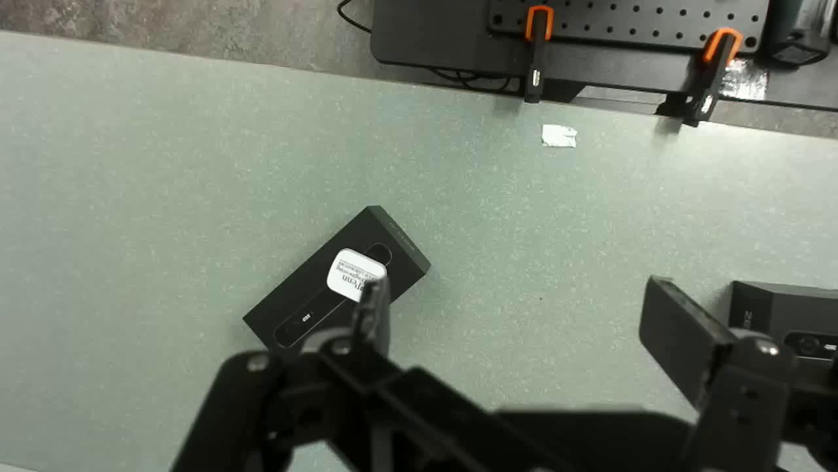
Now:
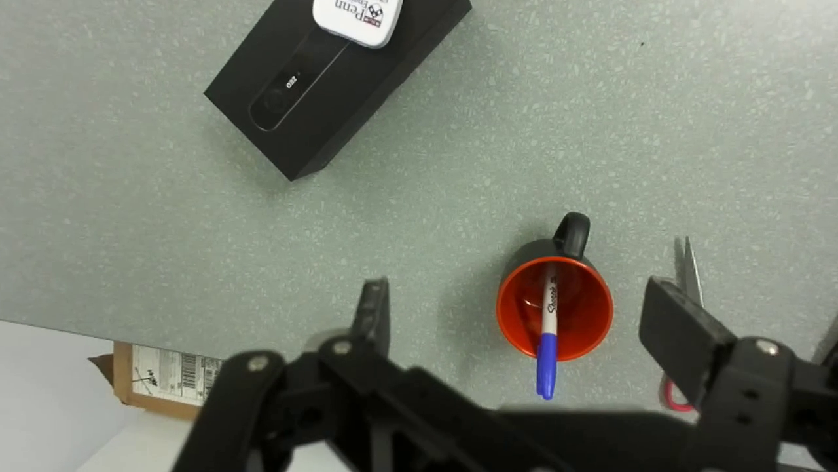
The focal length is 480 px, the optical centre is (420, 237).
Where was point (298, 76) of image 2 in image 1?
[311, 314]
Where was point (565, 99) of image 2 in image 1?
[491, 329]
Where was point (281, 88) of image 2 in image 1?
[298, 321]
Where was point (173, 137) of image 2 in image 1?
[204, 330]
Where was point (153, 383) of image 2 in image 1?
out of view
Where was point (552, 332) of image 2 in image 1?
out of view
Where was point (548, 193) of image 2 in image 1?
[480, 391]
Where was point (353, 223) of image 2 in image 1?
hidden
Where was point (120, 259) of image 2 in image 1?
[140, 421]
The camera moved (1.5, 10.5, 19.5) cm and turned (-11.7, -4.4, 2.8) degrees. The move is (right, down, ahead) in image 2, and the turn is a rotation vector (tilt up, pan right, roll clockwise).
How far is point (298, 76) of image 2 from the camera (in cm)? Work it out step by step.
In image 1: (311, 314)
Lens distortion: small
Without the rotation = (311, 314) rotated by (11.7, 4.4, -2.8) degrees = (352, 219)
Disparity in y = 219 − 76 = 143 px
Pixels from centre = 219 − 237 = -18 px
Depth = (focal length × move down − pixels from centre × move ahead) ÷ disparity = (480 × 10.5 − (-18) × 19.5) ÷ 143 = (5040 − (-351)) ÷ 143 = 5391 ÷ 143 = 37.7 cm
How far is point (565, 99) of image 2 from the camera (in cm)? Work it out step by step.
In image 1: (491, 329)
Lens distortion: small
Without the rotation = (491, 329) rotated by (11.7, 4.4, -2.8) degrees = (530, 226)
Disparity in y = 226 − 99 = 127 px
Pixels from centre = 226 − 237 = -11 px
Depth = (focal length × move down − pixels from centre × move ahead) ÷ disparity = (480 × 10.5 − (-11) × 19.5) ÷ 127 = (5040 − (-214.5)) ÷ 127 = 5254.5 ÷ 127 = 41.4 cm
